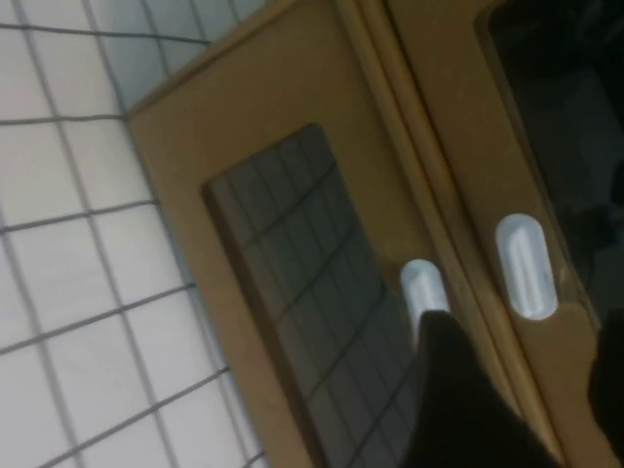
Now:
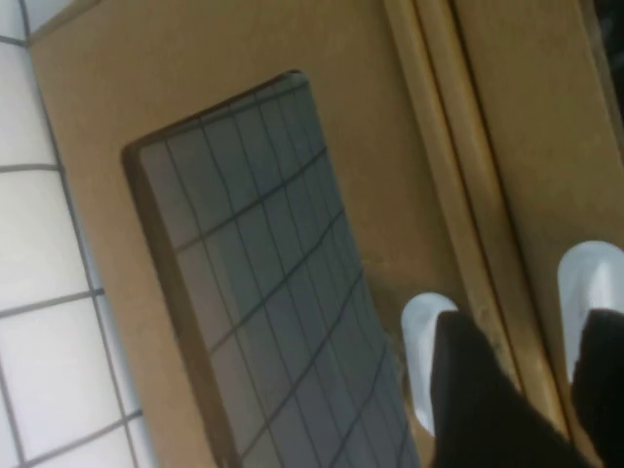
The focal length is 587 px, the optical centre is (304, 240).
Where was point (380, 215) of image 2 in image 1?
[380, 212]
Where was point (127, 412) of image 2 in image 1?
[218, 369]
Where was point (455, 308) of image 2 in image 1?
[435, 268]
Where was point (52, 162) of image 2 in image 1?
[148, 195]
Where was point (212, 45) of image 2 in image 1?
[256, 108]
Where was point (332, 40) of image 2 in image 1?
[336, 100]
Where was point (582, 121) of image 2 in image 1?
[498, 139]
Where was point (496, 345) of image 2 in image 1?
[462, 288]
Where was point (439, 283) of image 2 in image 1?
[421, 252]
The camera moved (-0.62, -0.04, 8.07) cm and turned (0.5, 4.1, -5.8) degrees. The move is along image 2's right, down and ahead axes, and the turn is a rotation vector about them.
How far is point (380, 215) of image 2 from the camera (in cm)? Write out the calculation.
Same point in image 1: (380, 212)
Lens distortion: small
With the camera's turn undone = (380, 212) rotated by (-0.5, -4.1, 5.8) degrees = (340, 223)
Shift in x = 340 - 380 = -40 px
Pixels from centre = 340 - 304 = 36 px
Depth = (focal length × move right - pixels from centre × move ahead) / shift = (587 × (-0.62) - 36 × 8.07) / (-40) = (-363.94 - 290.52) / (-40) = -654.46 / (-40) = 16.4 cm
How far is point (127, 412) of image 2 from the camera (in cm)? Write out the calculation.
Same point in image 1: (218, 369)
Lens distortion: small
With the camera's turn undone = (218, 369) rotated by (-0.5, -4.1, 5.8) degrees = (161, 365)
Shift in y = 365 - 412 = -47 px
Pixels from centre = 365 - 240 = 125 px
Depth = (focal length × move down - pixels from centre × move ahead) / shift = (587 × (-0.04) - 125 × 8.07) / (-47) = (-23.48 - 1008.75) / (-47) = -1032.23 / (-47) = 22.0 cm
